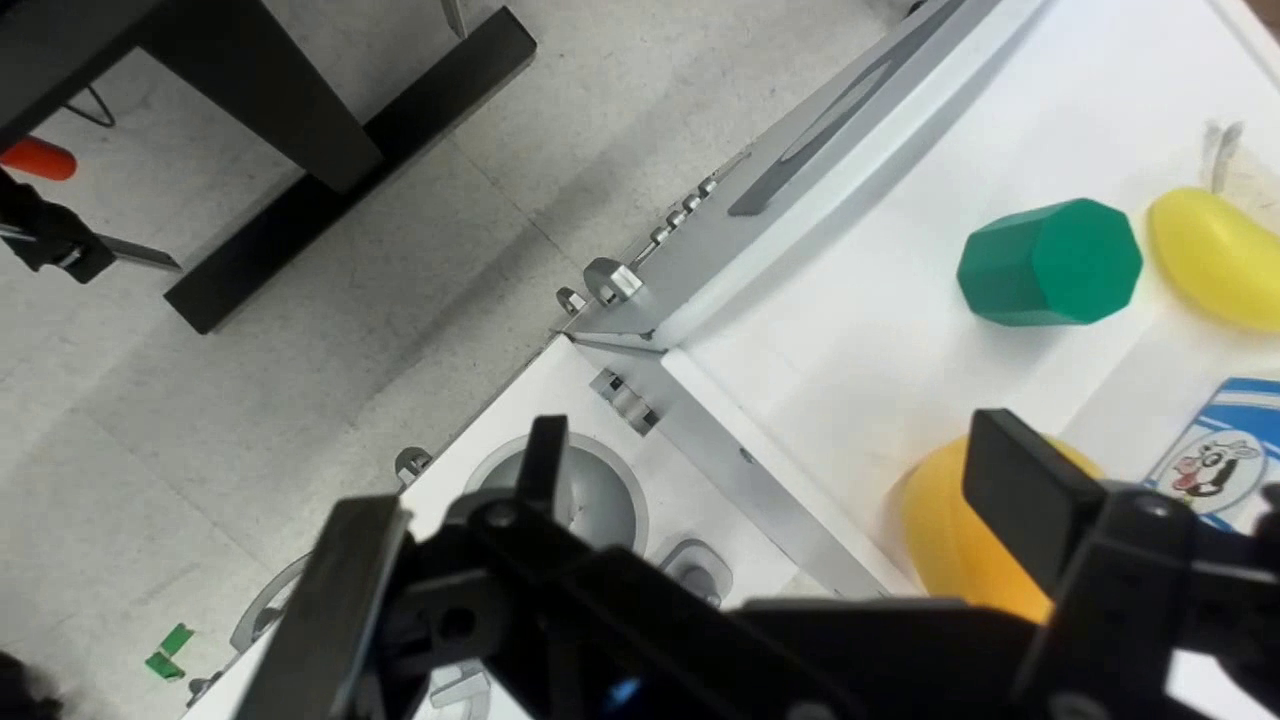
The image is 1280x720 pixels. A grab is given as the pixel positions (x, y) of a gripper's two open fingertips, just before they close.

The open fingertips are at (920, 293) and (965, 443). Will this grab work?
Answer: No

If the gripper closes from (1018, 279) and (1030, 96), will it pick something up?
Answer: No

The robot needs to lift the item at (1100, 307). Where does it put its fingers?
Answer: [[1016, 353], [1030, 176]]

